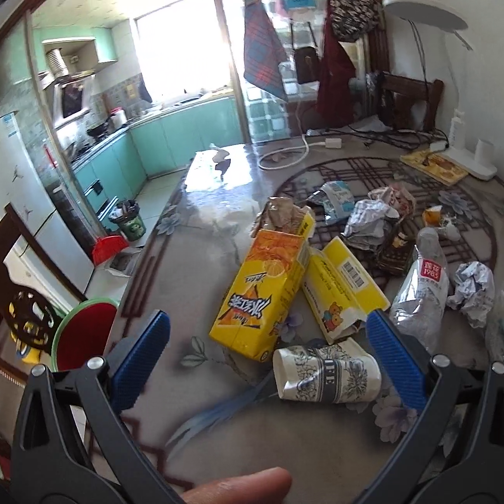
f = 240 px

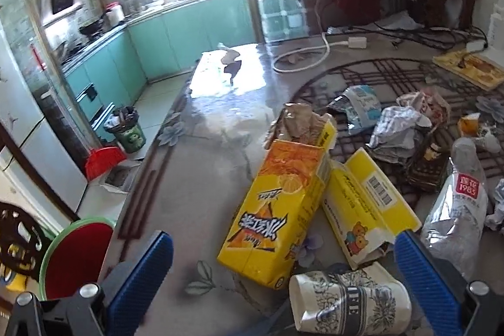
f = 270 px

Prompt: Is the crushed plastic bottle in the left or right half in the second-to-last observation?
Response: right

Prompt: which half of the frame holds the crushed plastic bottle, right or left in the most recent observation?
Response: right

